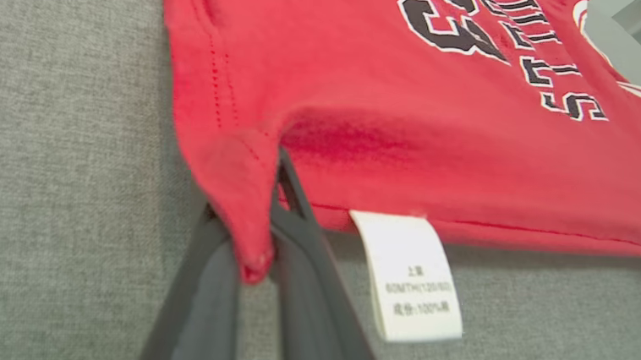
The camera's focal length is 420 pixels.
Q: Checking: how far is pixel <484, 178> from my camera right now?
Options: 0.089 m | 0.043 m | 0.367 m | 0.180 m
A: 0.180 m
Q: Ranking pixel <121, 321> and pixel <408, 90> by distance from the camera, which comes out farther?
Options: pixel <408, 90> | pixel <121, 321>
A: pixel <408, 90>
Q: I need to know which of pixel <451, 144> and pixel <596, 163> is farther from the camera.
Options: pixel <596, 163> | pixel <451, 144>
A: pixel <596, 163>
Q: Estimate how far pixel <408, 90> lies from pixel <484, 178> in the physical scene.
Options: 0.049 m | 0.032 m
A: 0.049 m
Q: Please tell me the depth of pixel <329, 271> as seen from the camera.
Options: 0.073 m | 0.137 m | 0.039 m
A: 0.073 m
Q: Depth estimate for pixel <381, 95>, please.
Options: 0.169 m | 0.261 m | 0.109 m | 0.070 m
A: 0.169 m
